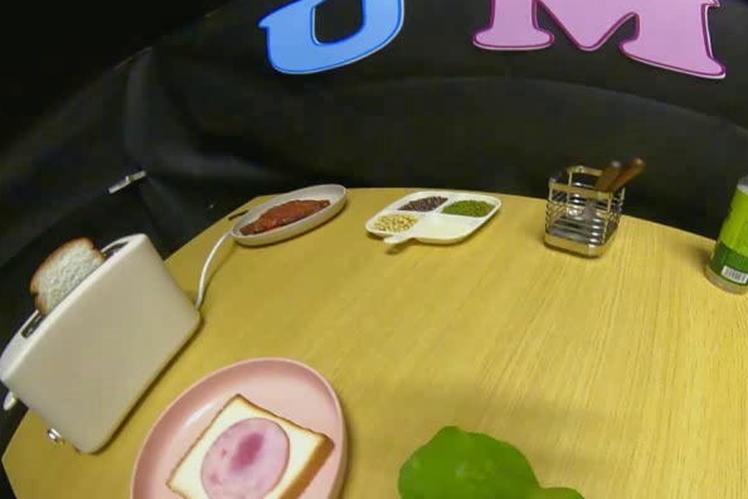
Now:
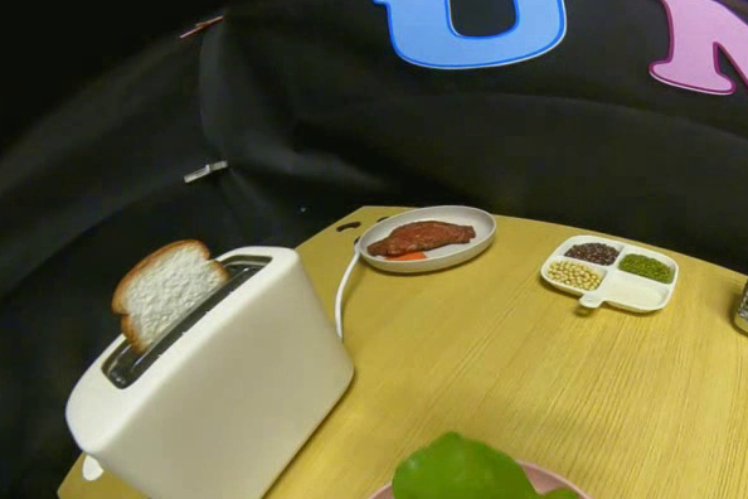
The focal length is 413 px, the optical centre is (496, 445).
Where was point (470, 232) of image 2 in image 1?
[324, 204]
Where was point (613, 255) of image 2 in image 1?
[440, 203]
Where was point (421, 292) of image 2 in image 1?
[273, 257]
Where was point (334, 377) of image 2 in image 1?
[180, 328]
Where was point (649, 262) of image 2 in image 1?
[474, 204]
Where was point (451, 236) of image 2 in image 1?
[307, 210]
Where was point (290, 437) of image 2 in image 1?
[146, 375]
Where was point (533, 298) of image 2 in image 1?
[356, 248]
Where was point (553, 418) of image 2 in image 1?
[335, 336]
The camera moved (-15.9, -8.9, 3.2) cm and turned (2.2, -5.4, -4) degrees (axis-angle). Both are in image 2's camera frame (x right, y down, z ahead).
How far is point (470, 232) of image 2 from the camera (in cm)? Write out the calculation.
In image 1: (324, 204)
Lens distortion: too large to triangulate
Depth by eye ~ 53.0 cm
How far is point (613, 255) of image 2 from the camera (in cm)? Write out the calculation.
In image 1: (440, 203)
Lens distortion: too large to triangulate
Depth by eye ~ 47.5 cm
